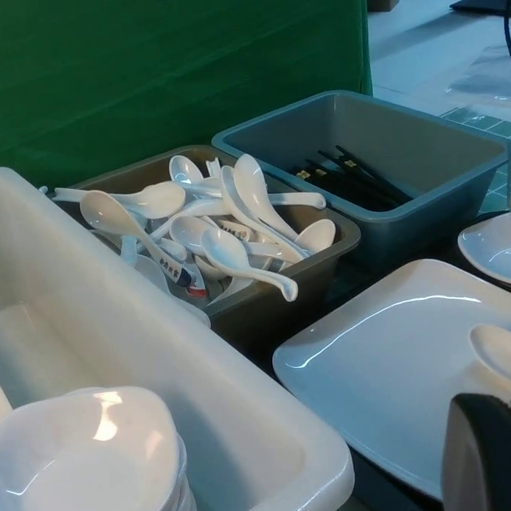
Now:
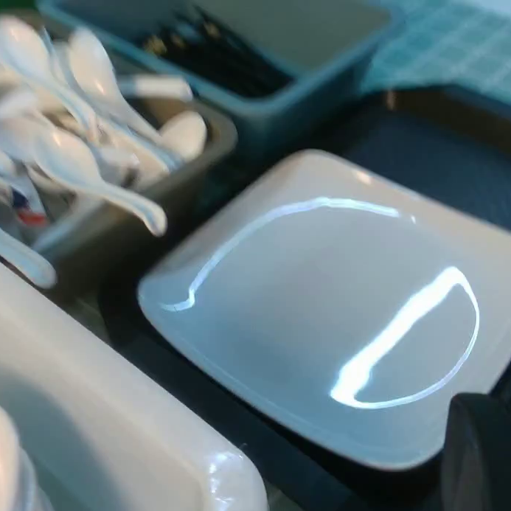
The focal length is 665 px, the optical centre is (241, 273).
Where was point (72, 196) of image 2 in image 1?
[227, 278]
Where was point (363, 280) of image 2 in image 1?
[465, 363]
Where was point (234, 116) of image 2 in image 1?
[359, 222]
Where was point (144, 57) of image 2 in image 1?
[292, 179]
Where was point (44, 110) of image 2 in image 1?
[212, 216]
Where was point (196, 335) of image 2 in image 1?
[316, 393]
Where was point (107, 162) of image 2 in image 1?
[255, 254]
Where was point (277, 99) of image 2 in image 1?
[397, 212]
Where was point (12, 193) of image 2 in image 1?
[183, 274]
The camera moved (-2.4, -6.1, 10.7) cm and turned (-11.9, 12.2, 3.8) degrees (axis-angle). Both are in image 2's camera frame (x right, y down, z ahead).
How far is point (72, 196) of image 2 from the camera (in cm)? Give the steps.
Same point in image 1: (227, 278)
Lens distortion: small
Corrected for the turn = (227, 278) rotated by (11.9, -12.2, -3.8) degrees = (76, 142)
Parallax in y = 142 − 196 = -54 px
Pixels from centre = 142 − 273 = -131 px
Depth = (focal length × move down − pixels from centre × move ahead) / parallax = (665 × (-6.1) − (-131) × 10.7) / (-54) = (-4056.5 − (-1401.7)) / (-54) = -2654.8 / (-54) = 49.2 cm
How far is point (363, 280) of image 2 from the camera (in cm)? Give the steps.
Same point in image 1: (465, 363)
Lens distortion: small
Corrected for the turn = (465, 363) rotated by (11.9, -12.2, -3.8) degrees = (315, 213)
Parallax in y = 213 − 280 = -67 px
Pixels from centre = 213 − 273 = -60 px
Depth = (focal length × move down − pixels from centre × move ahead) / parallax = (665 × (-6.1) − (-60) × 10.7) / (-67) = (-4056.5 − (-642)) / (-67) = -3414.5 / (-67) = 51.0 cm
